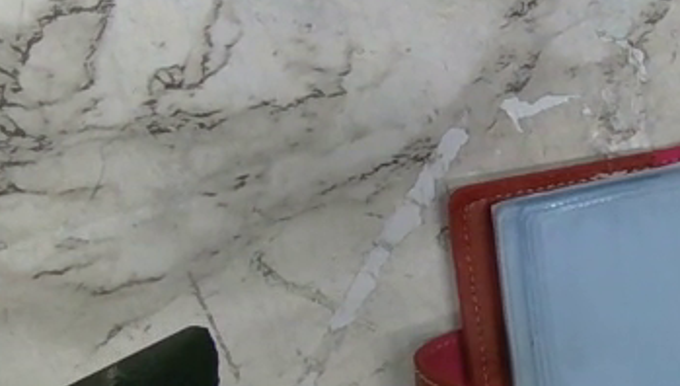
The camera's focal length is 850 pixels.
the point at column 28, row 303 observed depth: 22.2 cm
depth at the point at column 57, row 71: 20.8 cm
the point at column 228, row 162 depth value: 21.6 cm
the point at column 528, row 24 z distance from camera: 21.1 cm
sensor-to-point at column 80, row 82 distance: 20.9 cm
